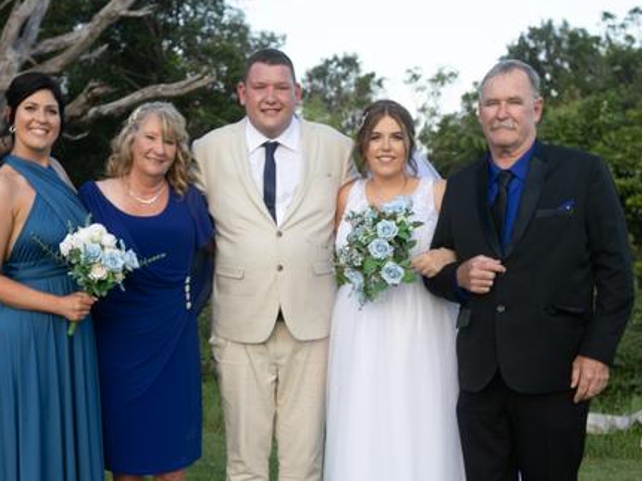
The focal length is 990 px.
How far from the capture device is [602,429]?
30.7 feet

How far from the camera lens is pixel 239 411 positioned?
5.26 metres

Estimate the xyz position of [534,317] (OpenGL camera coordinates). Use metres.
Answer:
(0.94, -0.34, -4.37)

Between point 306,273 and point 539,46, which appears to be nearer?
point 306,273

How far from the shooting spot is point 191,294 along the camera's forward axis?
5.18 m

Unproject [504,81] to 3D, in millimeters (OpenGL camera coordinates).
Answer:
(828, 720, -4477)

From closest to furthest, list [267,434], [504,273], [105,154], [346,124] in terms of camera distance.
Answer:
[504,273] < [267,434] < [105,154] < [346,124]

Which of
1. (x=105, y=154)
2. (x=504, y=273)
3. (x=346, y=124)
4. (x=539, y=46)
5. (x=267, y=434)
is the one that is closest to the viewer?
(x=504, y=273)

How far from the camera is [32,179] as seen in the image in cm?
463

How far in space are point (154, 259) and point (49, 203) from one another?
55 centimetres

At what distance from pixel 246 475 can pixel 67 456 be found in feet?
3.62

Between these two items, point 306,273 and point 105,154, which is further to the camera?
point 105,154

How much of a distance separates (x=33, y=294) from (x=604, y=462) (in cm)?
584

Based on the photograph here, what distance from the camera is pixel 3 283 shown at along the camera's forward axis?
14.7 ft

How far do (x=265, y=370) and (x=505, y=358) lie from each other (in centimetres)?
143

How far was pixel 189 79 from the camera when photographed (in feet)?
46.0

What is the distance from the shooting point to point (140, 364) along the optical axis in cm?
489

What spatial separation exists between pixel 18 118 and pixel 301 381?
197 cm

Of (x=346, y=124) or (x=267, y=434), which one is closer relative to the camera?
(x=267, y=434)

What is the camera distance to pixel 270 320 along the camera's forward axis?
16.9 ft

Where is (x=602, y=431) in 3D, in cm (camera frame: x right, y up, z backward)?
(267, -181, -934)

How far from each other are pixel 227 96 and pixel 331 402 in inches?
669

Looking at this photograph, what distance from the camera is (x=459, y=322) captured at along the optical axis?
4.65m
